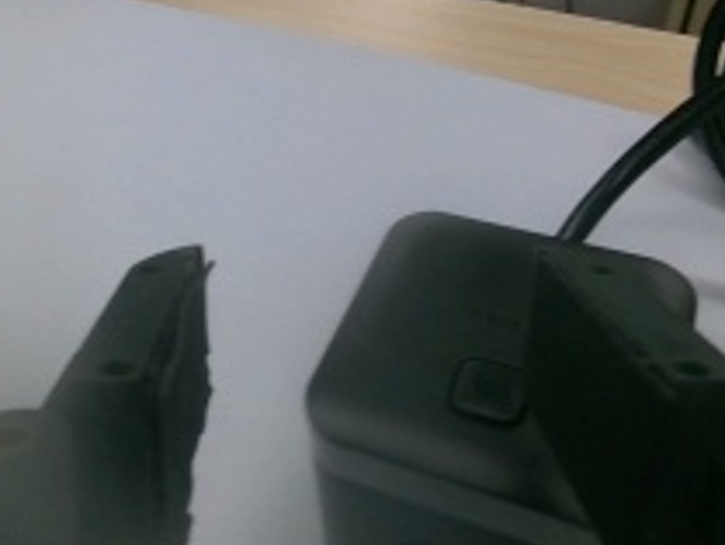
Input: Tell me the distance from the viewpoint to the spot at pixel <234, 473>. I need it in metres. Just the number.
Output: 0.181
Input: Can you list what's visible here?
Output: Two dark gripper fingers, a black rounded boxy device with a square button, a black cable, a pale white surface and some light wood.
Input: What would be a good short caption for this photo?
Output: Gripper reaching around a black device
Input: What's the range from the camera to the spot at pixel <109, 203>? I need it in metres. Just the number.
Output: 0.254
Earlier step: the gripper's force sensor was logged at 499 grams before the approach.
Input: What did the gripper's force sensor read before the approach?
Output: It read 499 grams.
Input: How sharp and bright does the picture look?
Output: Dim, soft and slightly blurry
